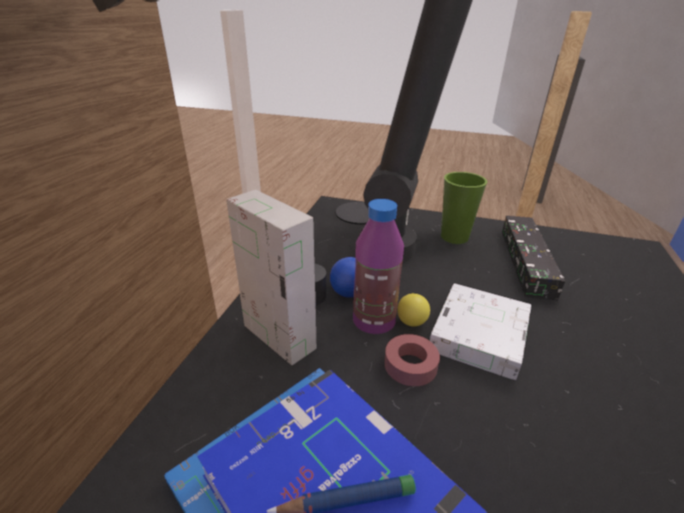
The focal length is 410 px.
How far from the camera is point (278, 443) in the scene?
1.089ft

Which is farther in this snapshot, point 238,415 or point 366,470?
point 238,415

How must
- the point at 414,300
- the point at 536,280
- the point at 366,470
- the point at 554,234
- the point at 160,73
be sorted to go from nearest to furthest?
the point at 366,470
the point at 414,300
the point at 536,280
the point at 554,234
the point at 160,73

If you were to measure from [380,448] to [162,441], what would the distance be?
0.201m

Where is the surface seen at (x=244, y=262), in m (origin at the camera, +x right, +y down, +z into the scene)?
(-0.104, 0.006, 0.439)

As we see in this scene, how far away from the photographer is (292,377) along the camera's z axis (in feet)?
1.442

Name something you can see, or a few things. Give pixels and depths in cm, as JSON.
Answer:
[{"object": "ball", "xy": [344, 277], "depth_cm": 52.7}, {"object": "bottle", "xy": [378, 269], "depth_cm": 44.8}, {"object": "box", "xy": [532, 259], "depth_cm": 58.5}]

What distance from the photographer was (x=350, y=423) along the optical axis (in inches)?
13.72

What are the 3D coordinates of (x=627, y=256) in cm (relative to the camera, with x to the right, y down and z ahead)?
(46.4, -0.1, 66.2)

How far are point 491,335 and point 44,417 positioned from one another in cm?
70.7

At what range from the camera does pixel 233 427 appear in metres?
0.375

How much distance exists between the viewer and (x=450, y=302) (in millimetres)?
511

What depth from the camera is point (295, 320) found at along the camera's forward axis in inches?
16.77

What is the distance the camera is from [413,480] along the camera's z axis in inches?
11.61

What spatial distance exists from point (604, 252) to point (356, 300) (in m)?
0.454

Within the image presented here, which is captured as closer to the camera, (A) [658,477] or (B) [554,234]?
(A) [658,477]

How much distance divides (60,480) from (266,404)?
0.587m

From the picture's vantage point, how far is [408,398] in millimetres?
418
